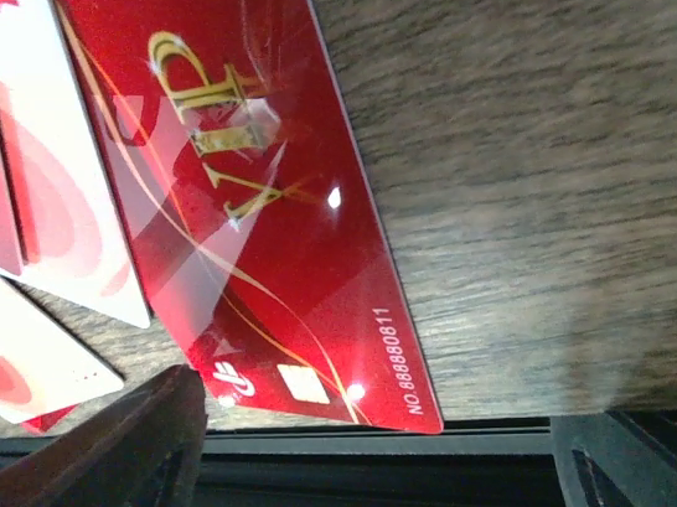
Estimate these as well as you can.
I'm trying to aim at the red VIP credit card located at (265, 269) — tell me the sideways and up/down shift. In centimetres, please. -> left by 1.8, up by 3.1
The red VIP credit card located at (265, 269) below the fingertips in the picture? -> no
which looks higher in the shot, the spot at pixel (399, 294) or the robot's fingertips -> the spot at pixel (399, 294)
